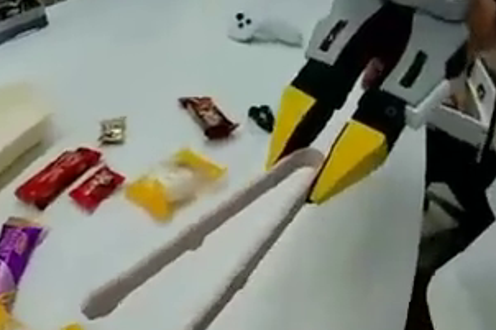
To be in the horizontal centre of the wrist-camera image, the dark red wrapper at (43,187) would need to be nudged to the right.
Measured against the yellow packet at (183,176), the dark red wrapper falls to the left in the image.
